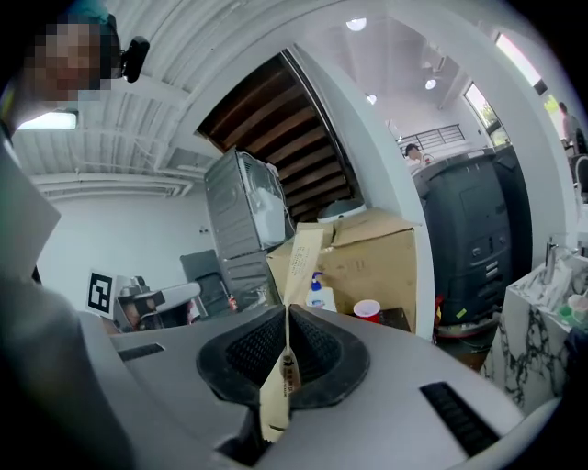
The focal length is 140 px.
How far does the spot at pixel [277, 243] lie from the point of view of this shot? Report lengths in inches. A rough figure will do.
40 in
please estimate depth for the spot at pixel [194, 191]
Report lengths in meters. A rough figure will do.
2.35 m
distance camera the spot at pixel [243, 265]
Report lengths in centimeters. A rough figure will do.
101 cm
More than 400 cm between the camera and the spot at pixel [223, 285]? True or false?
false
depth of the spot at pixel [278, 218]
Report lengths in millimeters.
1093 mm
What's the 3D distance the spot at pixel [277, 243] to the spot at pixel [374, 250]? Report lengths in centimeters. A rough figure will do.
76 cm
